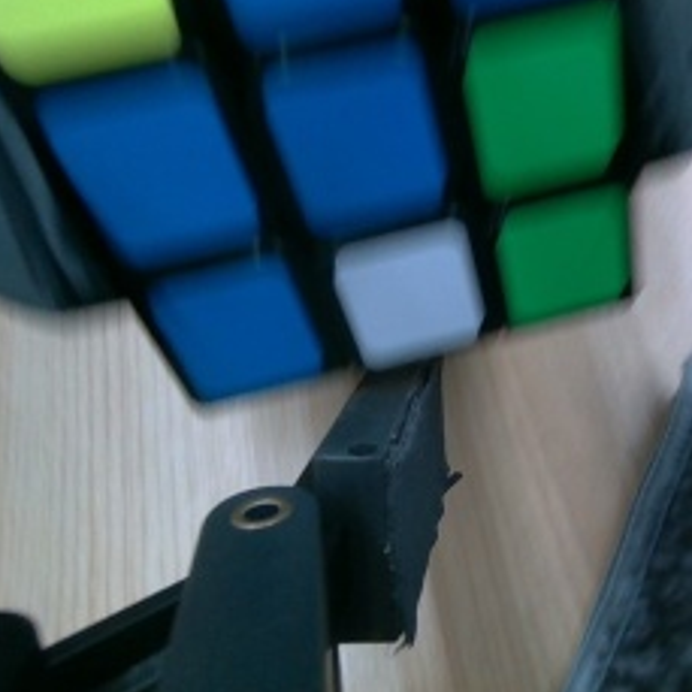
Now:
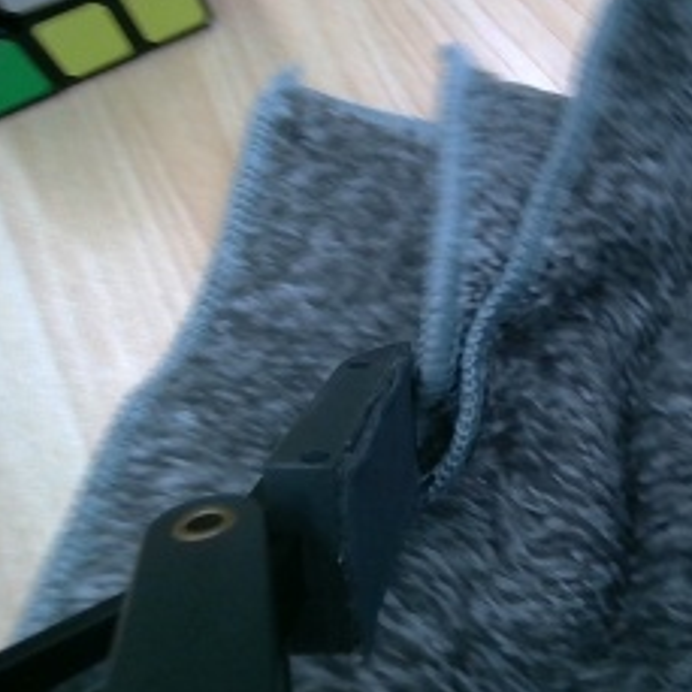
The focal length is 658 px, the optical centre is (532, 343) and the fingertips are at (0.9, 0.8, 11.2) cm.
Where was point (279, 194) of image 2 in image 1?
[690, 518]
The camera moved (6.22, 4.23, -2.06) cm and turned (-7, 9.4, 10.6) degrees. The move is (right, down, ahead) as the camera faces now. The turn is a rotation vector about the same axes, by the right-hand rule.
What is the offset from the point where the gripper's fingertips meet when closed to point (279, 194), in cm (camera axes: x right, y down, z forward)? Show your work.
Same point in image 1: (690, 518)
Lens distortion: small
Without the rotation = (690, 518) rotated by (7, -9.4, -10.6) degrees = (598, 410)
Shift in x = 598 - 279 = 319 px
Pixels from centre = 598 - 532 = 66 px
Depth = (focal length * move right - pixels from centre * move ahead) / shift = (658 * 6.22 - 66 * (-2.06)) / 319 = (4092.76 - (-135.96)) / 319 = 4228.72 / 319 = 13.3 cm
Right of the camera = (x - centre x) * depth / focal length = (279 - 532) * 13.3 / 658 = -5.1 cm
Down from the camera = (y - centre y) * depth / focal length = (194 - 343) * 13.3 / 658 = -3.0 cm
Offset = (right, down, depth) - fingertips = (-5.1, -3.0, 13.3) - (0.9, 0.8, 11.2) = (-6.0, -3.8, 2.1) cm
Between the fingers? no
